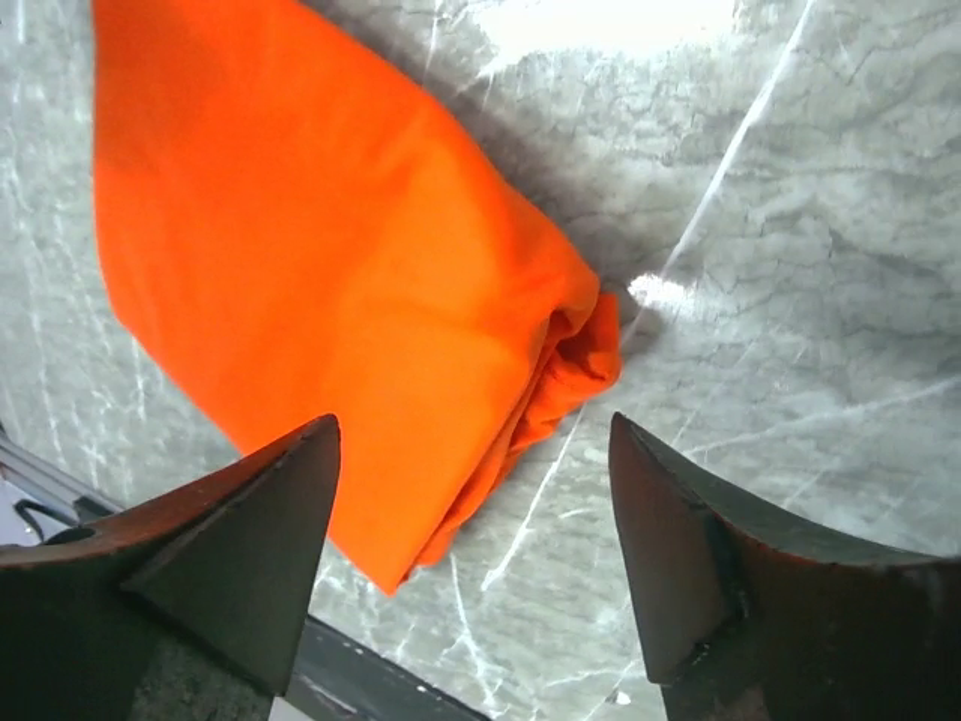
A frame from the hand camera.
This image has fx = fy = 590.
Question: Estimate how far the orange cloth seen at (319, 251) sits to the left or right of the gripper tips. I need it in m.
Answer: Close to 0.061m left.

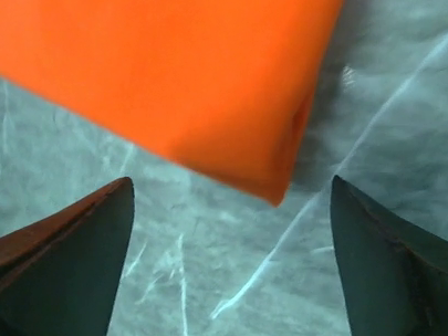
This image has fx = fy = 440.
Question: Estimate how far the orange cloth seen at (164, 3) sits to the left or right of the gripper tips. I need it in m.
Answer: Close to 0.022m left.

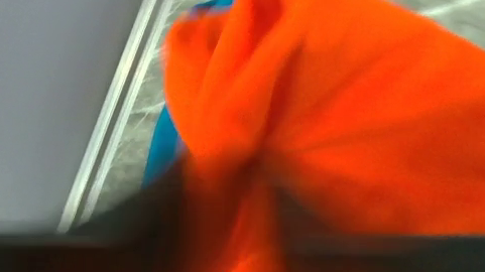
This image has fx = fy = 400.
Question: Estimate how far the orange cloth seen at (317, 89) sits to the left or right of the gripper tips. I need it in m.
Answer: Close to 0.041m right.

